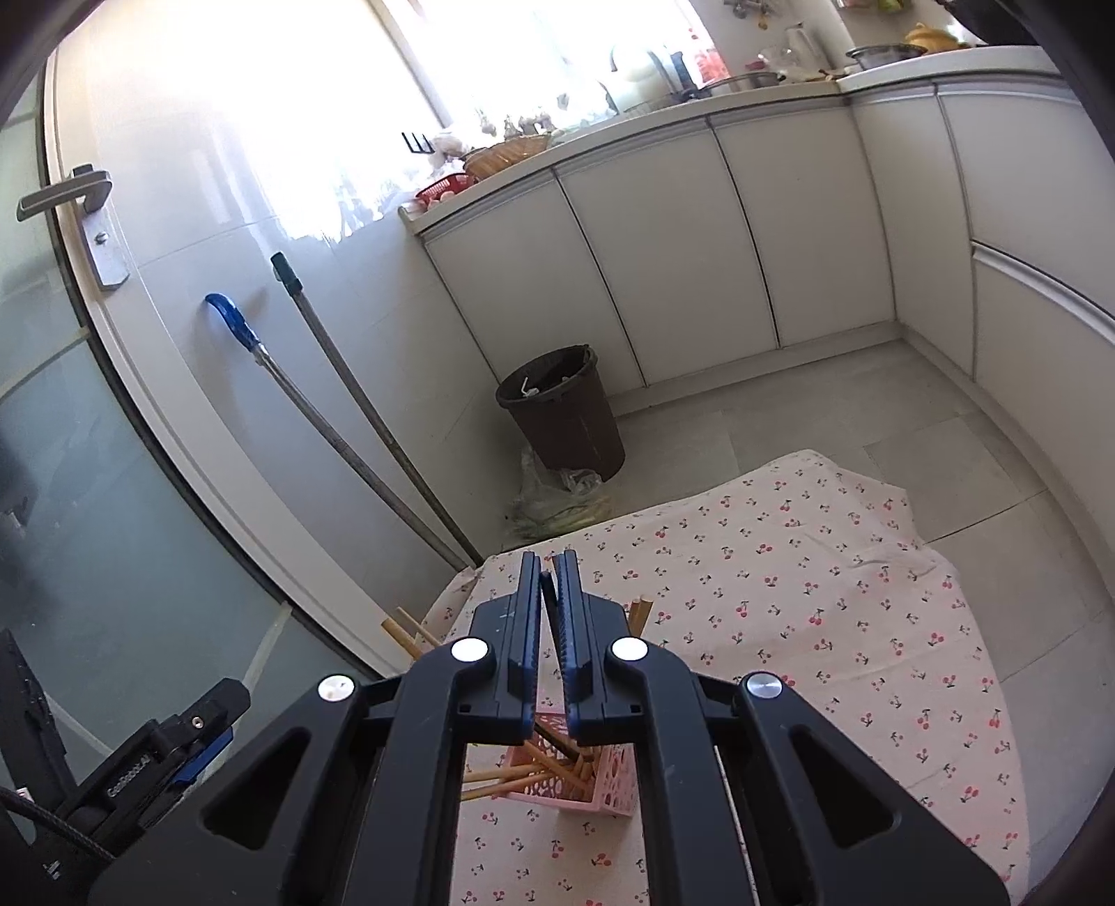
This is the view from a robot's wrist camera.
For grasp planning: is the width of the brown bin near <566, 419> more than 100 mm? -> Yes
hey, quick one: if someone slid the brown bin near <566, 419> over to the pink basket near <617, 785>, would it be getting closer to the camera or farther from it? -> Closer
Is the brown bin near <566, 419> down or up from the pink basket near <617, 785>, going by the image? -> Up
